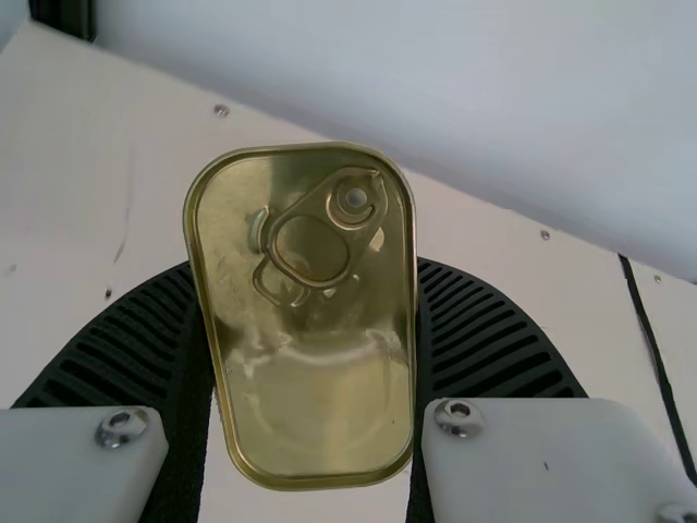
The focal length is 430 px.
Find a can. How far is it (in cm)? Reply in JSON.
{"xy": [298, 231], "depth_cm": 9.8}
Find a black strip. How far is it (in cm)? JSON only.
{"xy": [664, 384], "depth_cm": 55.4}
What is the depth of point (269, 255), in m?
0.099
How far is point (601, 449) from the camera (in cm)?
6.2
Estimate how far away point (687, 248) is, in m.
0.676
